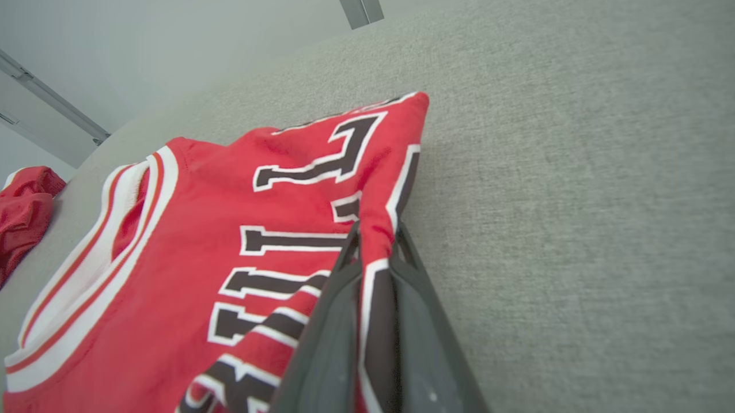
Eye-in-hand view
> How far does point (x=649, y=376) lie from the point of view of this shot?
About 75 millimeters.
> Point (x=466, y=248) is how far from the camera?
About 112 millimeters.
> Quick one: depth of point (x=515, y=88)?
About 147 millimeters.
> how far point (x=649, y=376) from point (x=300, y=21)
About 705 millimeters.
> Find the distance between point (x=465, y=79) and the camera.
About 166 millimeters.
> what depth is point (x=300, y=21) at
About 586 millimeters.
